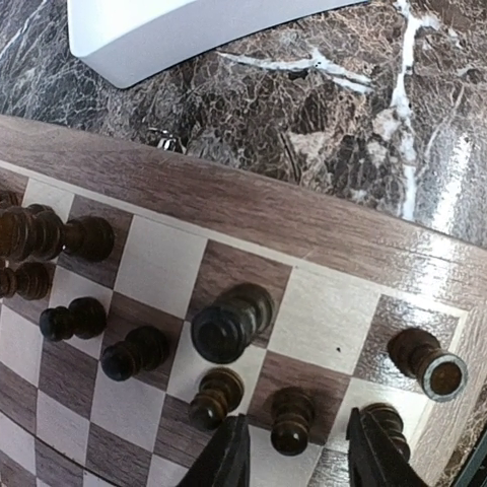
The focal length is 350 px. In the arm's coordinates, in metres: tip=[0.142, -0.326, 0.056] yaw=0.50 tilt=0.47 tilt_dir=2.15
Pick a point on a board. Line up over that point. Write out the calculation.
Board: at (352, 274)
Spot straight below the gripper: (298, 429)
Offset right in the picture ≈ 0.018 m
Offset up in the picture ≈ 0.045 m
Picture right, in the arm's axes = (cos(yaw), sin(yaw)) = (cos(0.50), sin(0.50)) = (0.878, 0.479)
Picture up, in the arm's axes = (-sin(yaw), cos(yaw)) = (-0.479, 0.878)
Move = offset right * picture right + offset up * picture up = 0.018 * (0.878, 0.479) + 0.045 * (-0.479, 0.878) = (-0.006, 0.048) m
New position = tip + move = (0.142, -0.326) + (-0.006, 0.048) = (0.136, -0.278) m
Length of the move = sqrt((-0.006)^2 + 0.048^2) = 0.048 m
Lined up already (within 0.02 m)? 0.048 >= 0.02, so no
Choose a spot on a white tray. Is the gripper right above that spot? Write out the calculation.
White tray: at (129, 40)
Spot straight below the gripper: (298, 429)
Offset right in the picture ≈ -0.064 m
Offset up in the picture ≈ 0.137 m
Picture right, in the arm's axes = (cos(yaw), sin(yaw)) = (cos(0.50), sin(0.50)) = (0.878, 0.479)
Picture up, in the arm's axes = (-sin(yaw), cos(yaw)) = (-0.479, 0.878)
Move = offset right * picture right + offset up * picture up = -0.064 * (0.878, 0.479) + 0.137 * (-0.479, 0.878) = (-0.122, 0.090) m
New position = tip + move = (0.142, -0.326) + (-0.122, 0.090) = (0.020, -0.236) m
Length of the move = sqrt((-0.122)^2 + 0.090^2) = 0.152 m
Lined up (within 0.02 m)? 0.152 >= 0.02, so no
